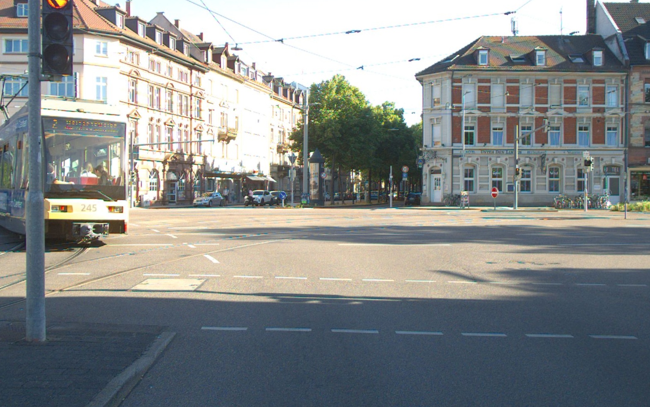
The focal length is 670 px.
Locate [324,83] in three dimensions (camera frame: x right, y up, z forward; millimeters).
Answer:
(-93, 11872, 69124)

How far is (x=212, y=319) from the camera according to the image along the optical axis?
737 cm

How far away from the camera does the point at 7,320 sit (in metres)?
7.11

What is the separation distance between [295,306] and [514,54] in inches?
2197

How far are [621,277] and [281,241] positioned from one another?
27.8 feet

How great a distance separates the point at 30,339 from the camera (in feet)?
20.0

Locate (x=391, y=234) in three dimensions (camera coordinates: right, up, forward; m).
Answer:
(1.99, -0.89, 20.23)

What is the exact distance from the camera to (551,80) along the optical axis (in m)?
58.3

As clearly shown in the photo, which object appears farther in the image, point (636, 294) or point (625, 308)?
point (636, 294)

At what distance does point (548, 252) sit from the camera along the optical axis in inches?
610

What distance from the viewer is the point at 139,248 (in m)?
15.1

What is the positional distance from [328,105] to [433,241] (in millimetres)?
51356

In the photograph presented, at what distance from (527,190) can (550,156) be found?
3484mm

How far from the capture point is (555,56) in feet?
196

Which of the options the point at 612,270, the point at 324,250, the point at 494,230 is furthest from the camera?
the point at 494,230

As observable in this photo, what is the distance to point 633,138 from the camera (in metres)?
58.7

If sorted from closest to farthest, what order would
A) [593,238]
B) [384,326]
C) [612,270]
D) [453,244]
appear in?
[384,326] → [612,270] → [453,244] → [593,238]

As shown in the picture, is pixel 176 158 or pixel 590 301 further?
pixel 176 158

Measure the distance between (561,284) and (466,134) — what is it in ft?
179

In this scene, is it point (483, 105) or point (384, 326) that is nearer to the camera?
point (384, 326)

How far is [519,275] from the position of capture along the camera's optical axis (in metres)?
11.7

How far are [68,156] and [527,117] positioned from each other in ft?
150

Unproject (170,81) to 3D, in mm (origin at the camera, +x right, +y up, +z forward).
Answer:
(-15934, 11973, 68092)
